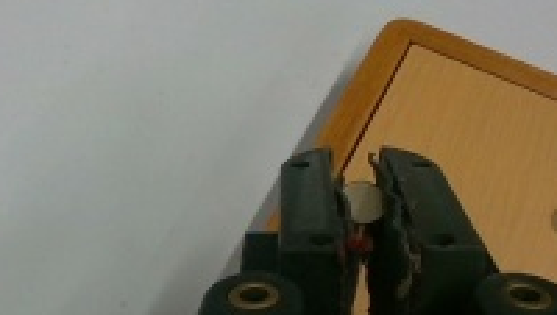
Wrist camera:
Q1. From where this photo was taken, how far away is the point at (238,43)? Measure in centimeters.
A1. 19.3

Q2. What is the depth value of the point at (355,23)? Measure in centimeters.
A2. 20.0

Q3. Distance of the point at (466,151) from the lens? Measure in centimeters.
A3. 14.6

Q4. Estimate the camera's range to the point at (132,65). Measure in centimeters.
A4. 18.6

